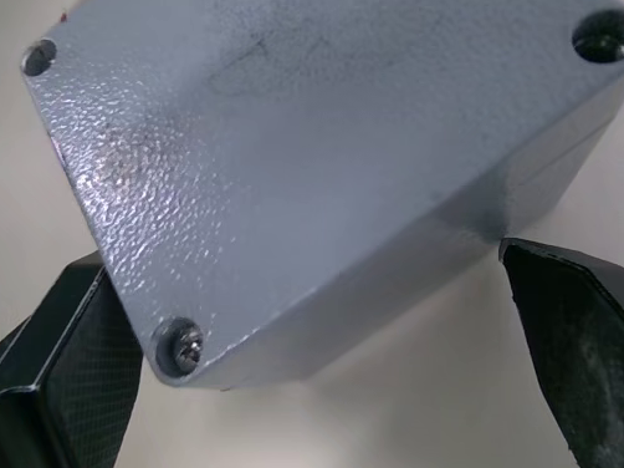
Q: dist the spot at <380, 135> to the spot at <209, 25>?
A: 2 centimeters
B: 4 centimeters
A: B: 4 centimeters
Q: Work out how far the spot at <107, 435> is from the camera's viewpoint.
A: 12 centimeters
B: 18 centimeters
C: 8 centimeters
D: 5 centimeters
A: C: 8 centimeters
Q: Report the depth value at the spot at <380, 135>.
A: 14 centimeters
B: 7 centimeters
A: B: 7 centimeters
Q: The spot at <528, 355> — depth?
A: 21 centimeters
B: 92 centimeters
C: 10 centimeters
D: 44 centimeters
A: C: 10 centimeters
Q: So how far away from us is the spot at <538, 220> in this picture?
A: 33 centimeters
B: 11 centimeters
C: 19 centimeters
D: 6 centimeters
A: B: 11 centimeters
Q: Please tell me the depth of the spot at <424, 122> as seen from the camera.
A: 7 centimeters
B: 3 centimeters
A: A: 7 centimeters
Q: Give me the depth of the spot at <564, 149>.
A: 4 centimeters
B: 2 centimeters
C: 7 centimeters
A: C: 7 centimeters
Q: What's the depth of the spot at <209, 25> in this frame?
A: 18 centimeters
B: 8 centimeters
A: B: 8 centimeters
